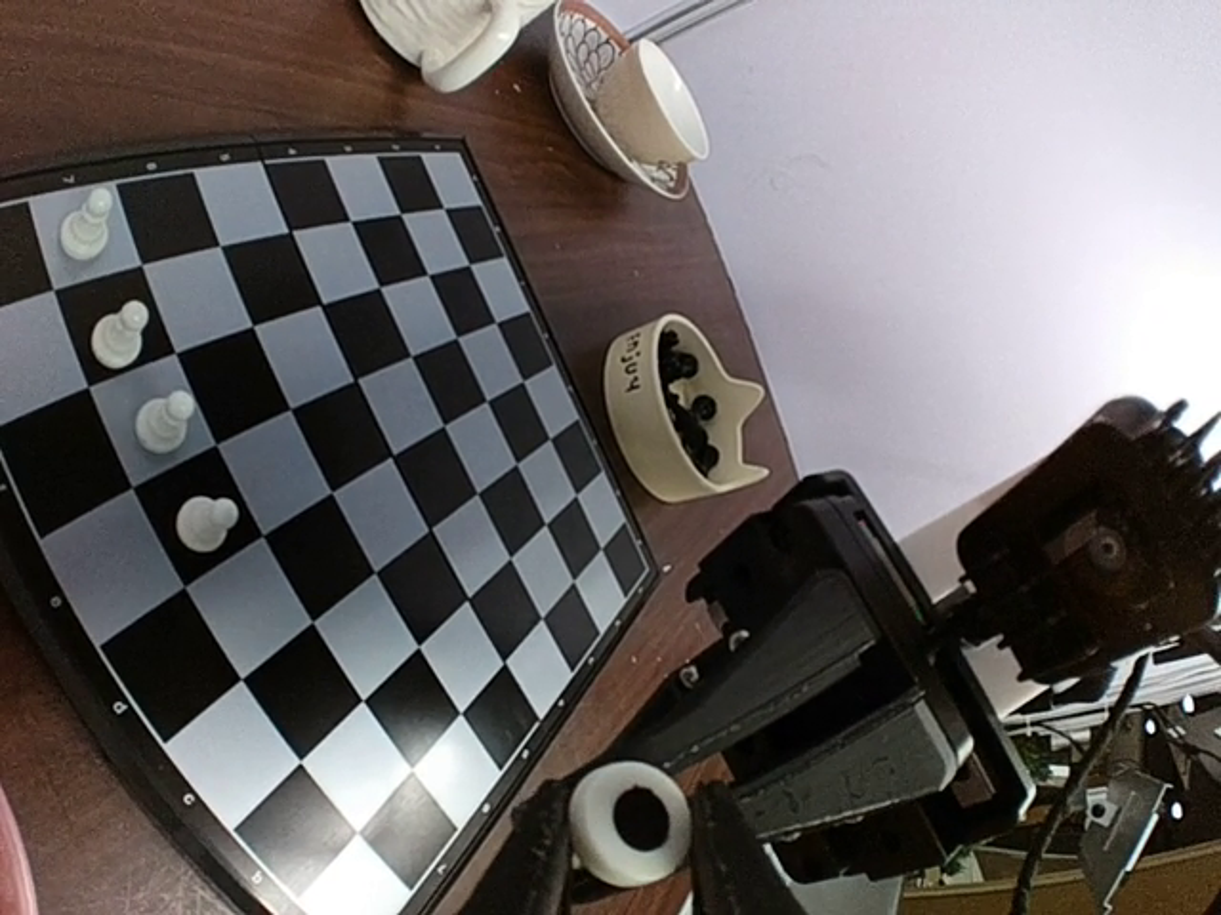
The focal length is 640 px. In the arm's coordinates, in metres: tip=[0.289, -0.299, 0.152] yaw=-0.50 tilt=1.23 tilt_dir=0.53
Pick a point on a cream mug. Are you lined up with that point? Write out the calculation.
Cream mug: pixel (455, 39)
Where the gripper would land if lowered straight down: (635, 809)
Offset right in the image ≈ -0.038 m
Offset up in the image ≈ 0.349 m
Image right, in the arm's axes = (cos(yaw), sin(yaw)) = (cos(-0.50), sin(-0.50)) = (0.878, -0.479)
Image up, in the arm's axes = (-sin(yaw), cos(yaw)) = (0.479, 0.878)
Move = offset right × image right + offset up × image up = -0.038 × (0.878, -0.479) + 0.349 × (0.479, 0.878) = (0.134, 0.325) m
Target = tip + move = (0.289, -0.299) + (0.134, 0.325) = (0.423, 0.026) m
Length of the move = √(0.134² + 0.325²) = 0.352 m
Lined up (within 0.02 m)? 0.352 ≥ 0.02, so no
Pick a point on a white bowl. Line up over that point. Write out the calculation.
White bowl: pixel (645, 437)
Where the gripper would land if lowered straight down: (635, 809)
Offset right in the image ≈ 0.188 m
Offset up in the image ≈ 0.218 m
Image right, in the arm's axes = (cos(yaw), sin(yaw)) = (cos(-0.50), sin(-0.50)) = (0.878, -0.479)
Image up, in the arm's axes = (-sin(yaw), cos(yaw)) = (0.479, 0.878)
Move = offset right × image right + offset up × image up = 0.188 × (0.878, -0.479) + 0.218 × (0.479, 0.878) = (0.269, 0.101) m
Target = tip + move = (0.289, -0.299) + (0.269, 0.101) = (0.558, -0.198) m
Length of the move = √(0.269² + 0.101²) = 0.287 m
Lined up before the move (within 0.02 m)? 0.287 ≥ 0.02, so no
